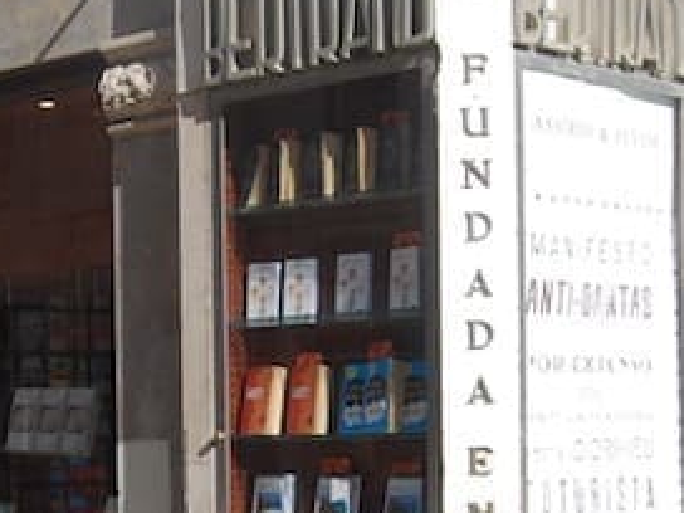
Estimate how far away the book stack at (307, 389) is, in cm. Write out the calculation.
Endpoints: (309, 352), (306, 436)
Physical span: about 27.4 cm
Span in pixels = sqrt((309 - 306)^2 + (436 - 352)^2) = 84 px
Focal length: about 1750 px
Depth = focal length * physical span / span in pixels = 1750 * 27.4 / 84 = 570.8 cm
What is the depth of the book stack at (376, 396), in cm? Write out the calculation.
Endpoints: (373, 358), (373, 435)
Physical span: about 24.3 cm
Span in pixels = 435 - 358 = 77 px
Depth = focal length * physical span / span in pixels = 1750 * 24.3 / 77 = 552.3 cm
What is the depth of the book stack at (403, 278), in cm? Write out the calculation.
Endpoints: (405, 233), (405, 314)
Physical span: about 25.0 cm
Span in pixels = 314 - 233 = 81 px
Depth = focal length * physical span / span in pixels = 1750 * 25.0 / 81 = 540.1 cm
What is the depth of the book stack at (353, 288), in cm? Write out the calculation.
Endpoints: (354, 252), (352, 318)
Physical span: about 21.1 cm
Span in pixels = sqrt((354 - 352)^2 + (318 - 252)^2) = 66 px
Depth = focal length * physical span / span in pixels = 1750 * 21.1 / 66 = 559.5 cm
